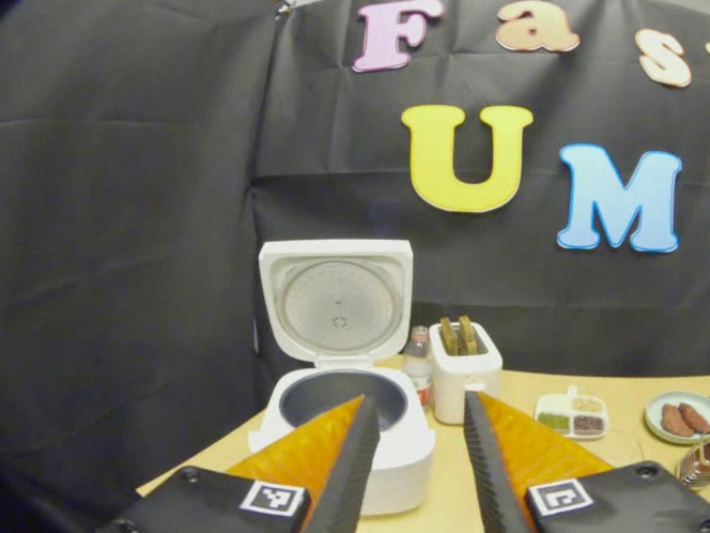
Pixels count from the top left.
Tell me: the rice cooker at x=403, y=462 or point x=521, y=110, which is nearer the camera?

Closer: the rice cooker at x=403, y=462

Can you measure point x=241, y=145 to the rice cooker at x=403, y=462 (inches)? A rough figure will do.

About 43 in.

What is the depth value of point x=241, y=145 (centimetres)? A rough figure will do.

Depth: 104 cm.

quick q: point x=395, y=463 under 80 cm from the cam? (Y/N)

Y

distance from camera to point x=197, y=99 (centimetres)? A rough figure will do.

That's 85 cm.

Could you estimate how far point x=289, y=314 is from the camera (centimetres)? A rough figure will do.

Its depth is about 59 cm.

